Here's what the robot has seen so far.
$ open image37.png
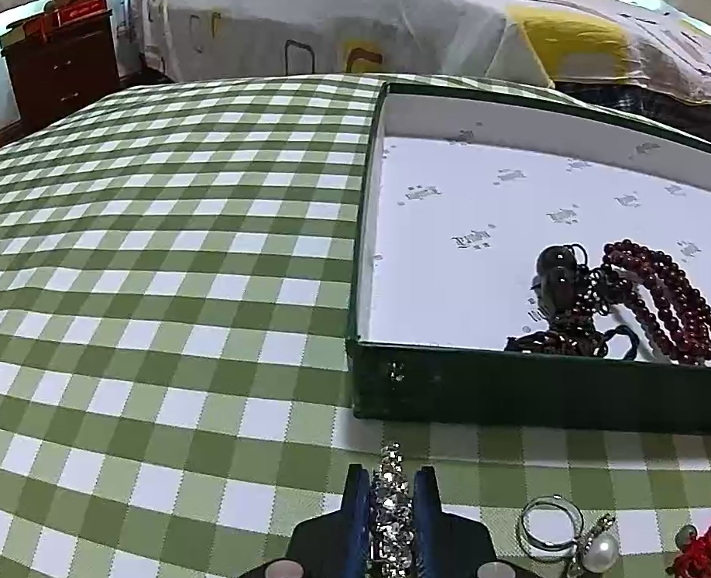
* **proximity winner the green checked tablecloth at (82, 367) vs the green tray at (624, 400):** the green tray
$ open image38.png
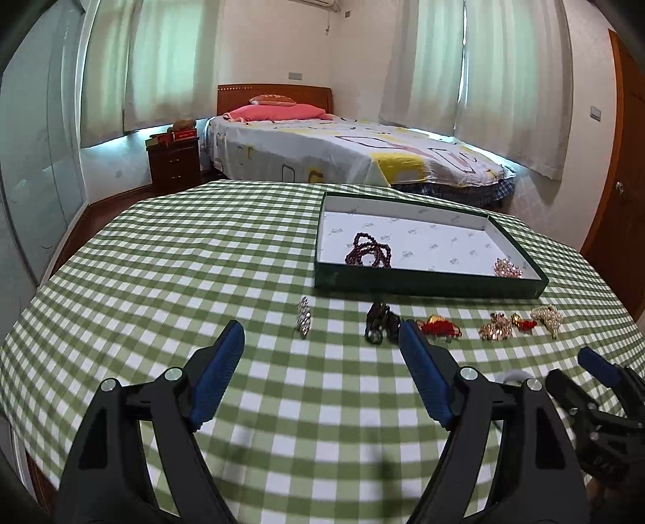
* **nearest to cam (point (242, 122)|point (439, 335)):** point (439, 335)
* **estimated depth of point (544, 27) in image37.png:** 0.43 m
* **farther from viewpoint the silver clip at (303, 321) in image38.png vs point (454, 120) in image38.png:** point (454, 120) in image38.png
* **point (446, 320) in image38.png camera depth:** 0.22 m
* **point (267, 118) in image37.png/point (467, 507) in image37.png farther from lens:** point (267, 118) in image37.png
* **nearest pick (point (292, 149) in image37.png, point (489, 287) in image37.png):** point (489, 287) in image37.png
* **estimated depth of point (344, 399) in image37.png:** 0.15 m
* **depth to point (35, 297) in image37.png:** 0.18 m
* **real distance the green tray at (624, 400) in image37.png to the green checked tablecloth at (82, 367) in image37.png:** 0.18 m
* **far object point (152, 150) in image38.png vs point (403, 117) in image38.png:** point (403, 117) in image38.png
